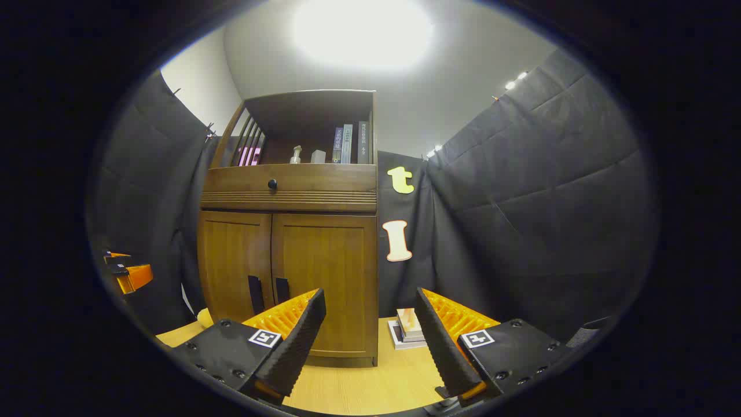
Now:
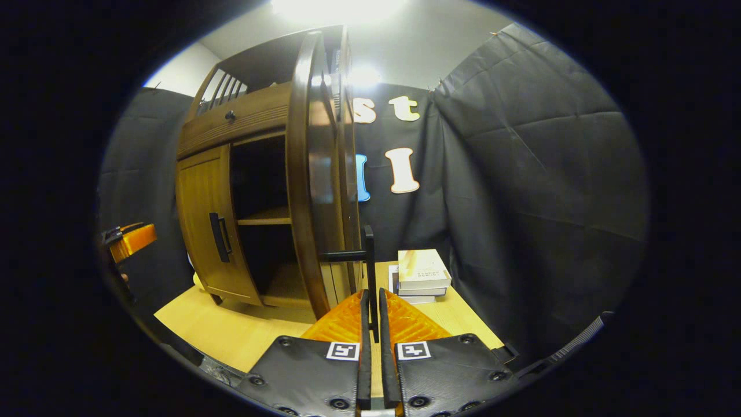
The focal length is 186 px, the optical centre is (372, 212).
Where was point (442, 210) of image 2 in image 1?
[431, 275]
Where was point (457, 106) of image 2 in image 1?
[448, 179]
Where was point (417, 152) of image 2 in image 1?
[411, 224]
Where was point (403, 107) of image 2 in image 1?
[399, 178]
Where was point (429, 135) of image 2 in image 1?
[421, 207]
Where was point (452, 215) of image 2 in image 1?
[440, 278]
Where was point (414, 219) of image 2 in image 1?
[405, 283]
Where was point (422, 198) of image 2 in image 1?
[413, 265]
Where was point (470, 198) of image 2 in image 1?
[457, 263]
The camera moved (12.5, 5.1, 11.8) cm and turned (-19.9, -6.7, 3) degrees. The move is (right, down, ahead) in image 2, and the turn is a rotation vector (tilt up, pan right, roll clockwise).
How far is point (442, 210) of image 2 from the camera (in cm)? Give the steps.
Match in image 1: (431, 275)
Lens distortion: too large to triangulate
Estimated depth ≈ 105.1 cm
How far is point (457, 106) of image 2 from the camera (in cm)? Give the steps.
Match in image 1: (448, 179)
Lens distortion: too large to triangulate
Estimated depth ≈ 81.5 cm
